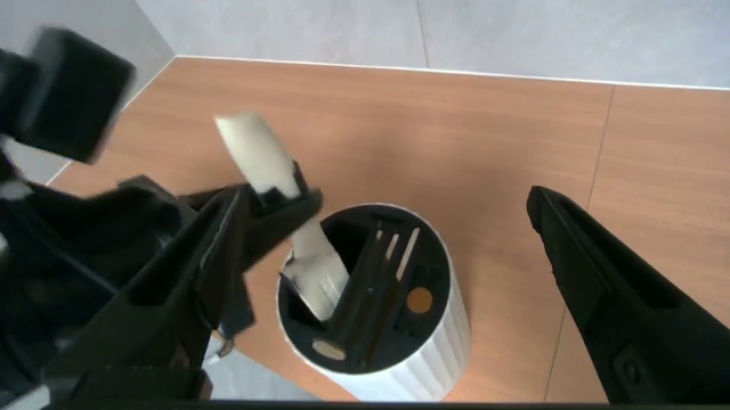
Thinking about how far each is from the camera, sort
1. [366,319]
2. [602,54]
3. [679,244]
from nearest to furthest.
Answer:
[366,319], [679,244], [602,54]

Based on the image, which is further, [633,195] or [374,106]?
[374,106]

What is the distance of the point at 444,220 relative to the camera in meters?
0.548

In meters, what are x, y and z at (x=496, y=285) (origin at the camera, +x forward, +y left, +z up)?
(0.475, -0.170, -0.102)

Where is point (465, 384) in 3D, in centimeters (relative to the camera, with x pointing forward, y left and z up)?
(41.8, -11.5, -20.2)

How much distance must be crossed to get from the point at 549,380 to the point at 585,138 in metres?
0.364

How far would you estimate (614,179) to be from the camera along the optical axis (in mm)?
518

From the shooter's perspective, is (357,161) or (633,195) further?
(357,161)

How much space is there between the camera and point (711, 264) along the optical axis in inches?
16.79

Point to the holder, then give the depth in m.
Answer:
[439,341], 0.281 m

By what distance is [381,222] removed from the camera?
1.055 ft

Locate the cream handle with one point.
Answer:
(265, 154)

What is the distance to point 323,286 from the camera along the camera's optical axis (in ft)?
0.928

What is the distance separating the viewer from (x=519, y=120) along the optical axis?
622 mm

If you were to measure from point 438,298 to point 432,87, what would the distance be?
0.563 metres

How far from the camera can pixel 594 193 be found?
0.514 m

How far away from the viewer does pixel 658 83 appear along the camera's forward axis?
597 millimetres

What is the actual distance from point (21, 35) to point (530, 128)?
1075mm

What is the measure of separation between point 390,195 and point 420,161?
8.4 cm
